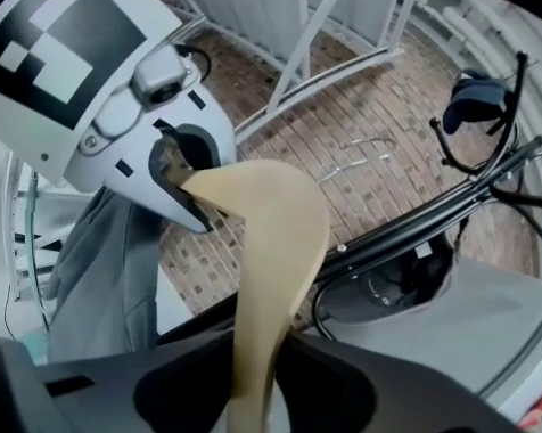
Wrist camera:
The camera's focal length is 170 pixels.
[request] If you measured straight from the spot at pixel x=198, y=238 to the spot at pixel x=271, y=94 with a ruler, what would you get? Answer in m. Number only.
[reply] 0.747
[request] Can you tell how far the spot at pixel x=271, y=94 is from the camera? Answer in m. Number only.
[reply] 0.725
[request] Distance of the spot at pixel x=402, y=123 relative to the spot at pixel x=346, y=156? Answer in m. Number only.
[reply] 0.321
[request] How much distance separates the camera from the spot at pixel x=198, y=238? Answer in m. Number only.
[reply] 0.751
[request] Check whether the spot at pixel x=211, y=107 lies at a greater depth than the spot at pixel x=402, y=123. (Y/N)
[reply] N
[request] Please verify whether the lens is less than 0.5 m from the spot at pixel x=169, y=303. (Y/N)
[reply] N
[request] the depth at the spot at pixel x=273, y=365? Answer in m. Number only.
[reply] 0.065
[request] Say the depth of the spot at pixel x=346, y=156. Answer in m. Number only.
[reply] 0.660
